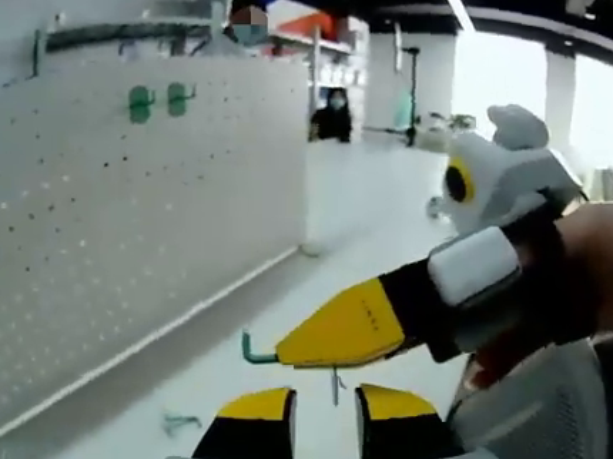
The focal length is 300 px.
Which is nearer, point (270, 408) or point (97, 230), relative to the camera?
point (270, 408)

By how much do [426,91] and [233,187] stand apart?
534.6 cm

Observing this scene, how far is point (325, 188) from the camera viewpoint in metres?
1.013

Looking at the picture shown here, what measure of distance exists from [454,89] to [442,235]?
16.442ft

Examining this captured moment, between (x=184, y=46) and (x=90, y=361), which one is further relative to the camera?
(x=184, y=46)

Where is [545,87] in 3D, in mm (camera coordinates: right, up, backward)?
(3976, 2491, -3515)

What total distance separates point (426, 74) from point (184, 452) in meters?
5.770

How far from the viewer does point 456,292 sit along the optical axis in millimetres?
95

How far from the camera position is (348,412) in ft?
0.948

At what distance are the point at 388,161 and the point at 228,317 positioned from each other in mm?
1221

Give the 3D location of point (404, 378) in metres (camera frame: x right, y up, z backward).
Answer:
(0.120, -0.183, -0.329)

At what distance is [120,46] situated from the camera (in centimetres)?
194.3

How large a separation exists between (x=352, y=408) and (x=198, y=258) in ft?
0.968

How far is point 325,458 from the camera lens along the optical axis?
0.237 m

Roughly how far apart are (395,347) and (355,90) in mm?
5036

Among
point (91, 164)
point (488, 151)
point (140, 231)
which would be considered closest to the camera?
point (488, 151)

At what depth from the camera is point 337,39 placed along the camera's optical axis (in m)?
4.210

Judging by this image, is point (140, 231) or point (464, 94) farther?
point (464, 94)

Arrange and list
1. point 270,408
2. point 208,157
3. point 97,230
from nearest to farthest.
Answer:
point 270,408 → point 97,230 → point 208,157

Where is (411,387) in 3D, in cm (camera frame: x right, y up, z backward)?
(12.6, -19.0, -31.6)

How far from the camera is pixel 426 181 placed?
1137 mm

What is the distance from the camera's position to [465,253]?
3.89 inches

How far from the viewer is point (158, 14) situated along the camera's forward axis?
2113 millimetres
